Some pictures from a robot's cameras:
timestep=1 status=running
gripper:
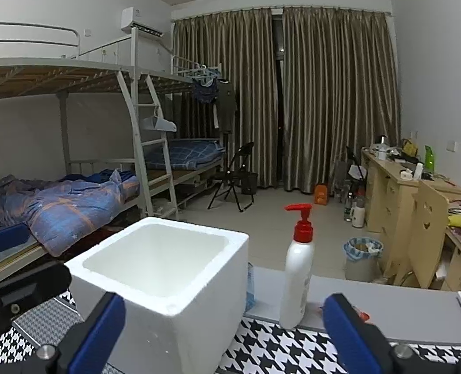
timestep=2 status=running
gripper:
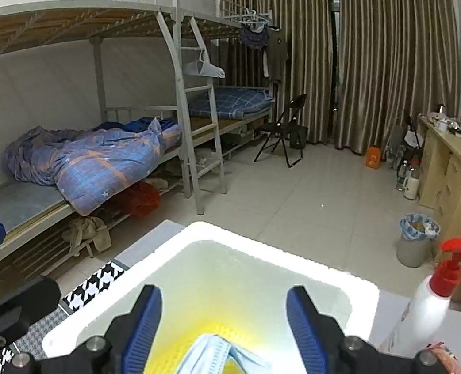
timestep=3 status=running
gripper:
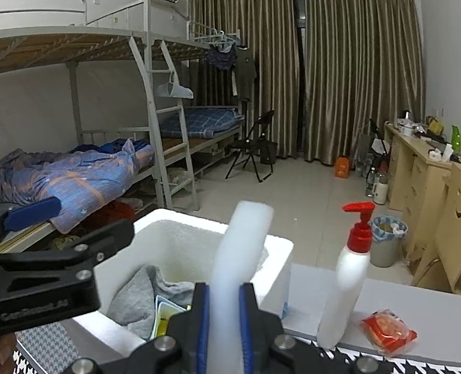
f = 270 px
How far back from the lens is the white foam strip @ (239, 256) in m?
0.13 metres.
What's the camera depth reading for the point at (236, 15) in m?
3.33 metres.
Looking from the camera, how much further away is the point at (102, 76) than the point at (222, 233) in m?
2.22 metres.
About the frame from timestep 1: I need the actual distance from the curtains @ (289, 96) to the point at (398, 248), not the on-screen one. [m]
2.63 metres.
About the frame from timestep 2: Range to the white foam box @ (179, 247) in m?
0.22 metres.
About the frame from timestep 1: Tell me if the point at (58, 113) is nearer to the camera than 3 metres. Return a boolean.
True
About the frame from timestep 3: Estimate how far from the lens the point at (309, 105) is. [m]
3.45 metres.
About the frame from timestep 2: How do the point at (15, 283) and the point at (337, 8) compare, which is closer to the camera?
The point at (15, 283).
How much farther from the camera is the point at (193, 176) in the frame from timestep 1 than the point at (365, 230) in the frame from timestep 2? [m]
1.59 metres.
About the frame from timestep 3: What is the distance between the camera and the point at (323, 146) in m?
3.56 metres.
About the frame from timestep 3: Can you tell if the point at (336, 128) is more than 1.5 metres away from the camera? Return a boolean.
True
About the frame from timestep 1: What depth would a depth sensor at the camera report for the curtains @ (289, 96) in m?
3.58 metres.
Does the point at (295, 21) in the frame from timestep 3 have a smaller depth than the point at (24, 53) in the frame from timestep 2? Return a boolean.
False
